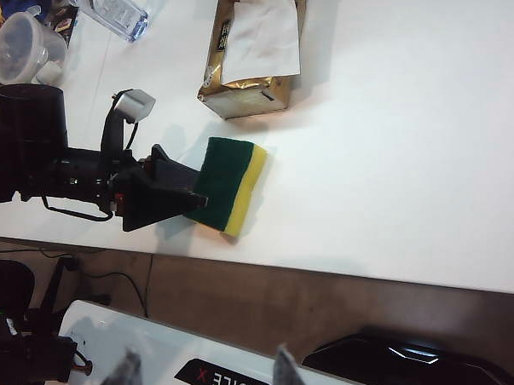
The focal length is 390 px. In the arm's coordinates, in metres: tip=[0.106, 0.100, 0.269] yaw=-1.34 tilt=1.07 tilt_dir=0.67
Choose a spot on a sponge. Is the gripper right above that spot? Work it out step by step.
Sponge: at (230, 170)
Going straight down, the gripper lands at: (450, 359)
Gap right in the image: about -0.186 m
Gap up in the image: about 0.189 m
Image right, in the arm's axes = (cos(yaw), sin(yaw)) = (cos(-1.34), sin(-1.34)) = (0.229, -0.973)
Image up, in the arm's axes = (-sin(yaw), cos(yaw)) = (0.973, 0.229)
Move = gap right * image right + gap up * image up = -0.186 * (0.229, -0.973) + 0.189 * (0.973, 0.229) = (0.141, 0.224) m
Goal = tip + move = (0.106, 0.100) + (0.141, 0.224) = (0.247, 0.324) m
Length of the move = sqrt(0.141^2 + 0.224^2) = 0.265 m
Lined up (within 0.02 m)? 0.265 >= 0.02, so no
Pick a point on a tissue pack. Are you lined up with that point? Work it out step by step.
Tissue pack: at (247, 97)
Going straight down, the gripper lands at: (450, 359)
Gap right in the image: about -0.153 m
Gap up in the image: about 0.265 m
Image right, in the arm's axes = (cos(yaw), sin(yaw)) = (cos(-1.34), sin(-1.34)) = (0.229, -0.973)
Image up, in the arm's axes = (-sin(yaw), cos(yaw)) = (0.973, 0.229)
Move = gap right * image right + gap up * image up = -0.153 * (0.229, -0.973) + 0.265 * (0.973, 0.229) = (0.223, 0.210) m
Goal = tip + move = (0.106, 0.100) + (0.223, 0.210) = (0.329, 0.310) m
Length of the move = sqrt(0.223^2 + 0.210^2) = 0.306 m
Lined up (within 0.02 m)? 0.306 >= 0.02, so no
